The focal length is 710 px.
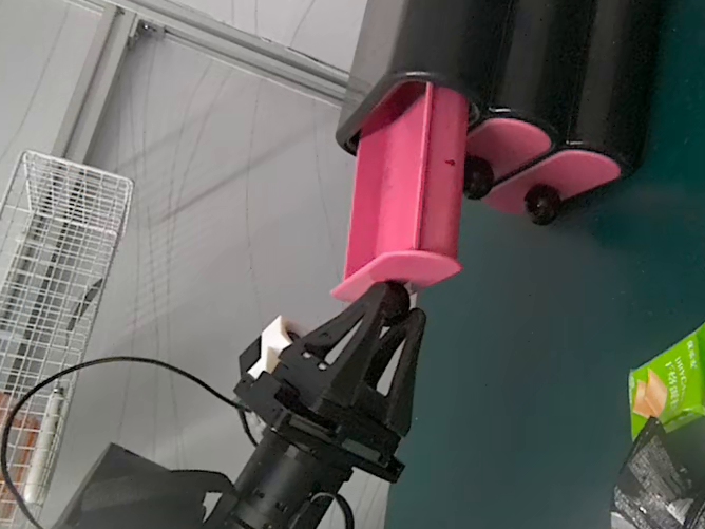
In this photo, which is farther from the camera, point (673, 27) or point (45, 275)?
point (45, 275)

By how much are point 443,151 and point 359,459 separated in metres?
0.19

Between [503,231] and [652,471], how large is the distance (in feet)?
1.17

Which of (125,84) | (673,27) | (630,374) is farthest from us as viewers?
(125,84)

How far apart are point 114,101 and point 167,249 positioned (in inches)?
7.09

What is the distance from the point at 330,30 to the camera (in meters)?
0.98

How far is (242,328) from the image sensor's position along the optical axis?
97.2cm

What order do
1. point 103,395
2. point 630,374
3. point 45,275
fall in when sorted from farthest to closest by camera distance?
1. point 103,395
2. point 45,275
3. point 630,374

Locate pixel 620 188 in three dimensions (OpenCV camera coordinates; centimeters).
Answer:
(19.6, -5.3, 49.5)

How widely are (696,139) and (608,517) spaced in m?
0.23

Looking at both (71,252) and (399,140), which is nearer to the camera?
(399,140)

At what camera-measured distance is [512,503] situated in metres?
0.53

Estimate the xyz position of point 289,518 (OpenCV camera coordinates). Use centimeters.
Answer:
(-3.2, 14.0, 44.1)

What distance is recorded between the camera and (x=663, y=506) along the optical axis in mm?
328

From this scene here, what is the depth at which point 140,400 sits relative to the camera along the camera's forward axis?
3.029 ft

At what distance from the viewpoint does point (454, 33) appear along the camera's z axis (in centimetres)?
46.1

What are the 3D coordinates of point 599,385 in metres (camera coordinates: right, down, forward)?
(0.167, 0.077, 0.457)

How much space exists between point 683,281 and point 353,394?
0.693 ft

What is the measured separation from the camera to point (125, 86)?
1.00 m

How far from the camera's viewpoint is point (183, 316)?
954 millimetres

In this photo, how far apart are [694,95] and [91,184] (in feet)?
2.19

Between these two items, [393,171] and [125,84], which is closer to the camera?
[393,171]

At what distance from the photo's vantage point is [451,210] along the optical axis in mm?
456
